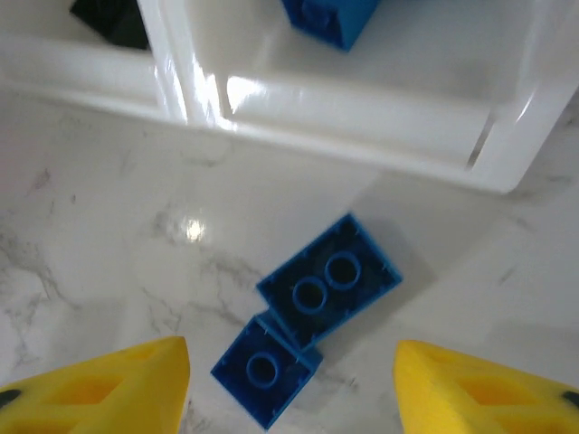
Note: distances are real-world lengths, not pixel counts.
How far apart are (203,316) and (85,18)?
0.157 metres

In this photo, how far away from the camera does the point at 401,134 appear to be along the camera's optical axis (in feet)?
0.378

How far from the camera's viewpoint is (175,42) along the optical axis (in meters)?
0.119

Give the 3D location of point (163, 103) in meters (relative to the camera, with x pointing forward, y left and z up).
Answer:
(0.142, 0.050, 0.047)

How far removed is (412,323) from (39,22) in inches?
9.34

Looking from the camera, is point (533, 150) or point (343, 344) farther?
point (343, 344)

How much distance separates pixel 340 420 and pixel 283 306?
0.057m

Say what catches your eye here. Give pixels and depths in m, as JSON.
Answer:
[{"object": "small square blue brick", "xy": [265, 369], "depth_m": 0.143}, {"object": "oblong blue brick", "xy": [329, 278], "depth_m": 0.136}]

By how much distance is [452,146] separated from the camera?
11.1 centimetres

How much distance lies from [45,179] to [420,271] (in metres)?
0.209

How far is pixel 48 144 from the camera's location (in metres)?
0.207

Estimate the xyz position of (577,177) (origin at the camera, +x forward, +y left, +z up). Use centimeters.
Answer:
(13.6, -11.1, 1.6)

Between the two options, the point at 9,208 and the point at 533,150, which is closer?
the point at 533,150

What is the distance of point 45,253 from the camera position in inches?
7.86

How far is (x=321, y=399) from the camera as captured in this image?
0.502 feet

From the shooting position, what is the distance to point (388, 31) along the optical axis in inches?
6.22

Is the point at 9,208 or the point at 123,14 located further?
the point at 9,208

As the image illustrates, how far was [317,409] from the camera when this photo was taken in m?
0.153
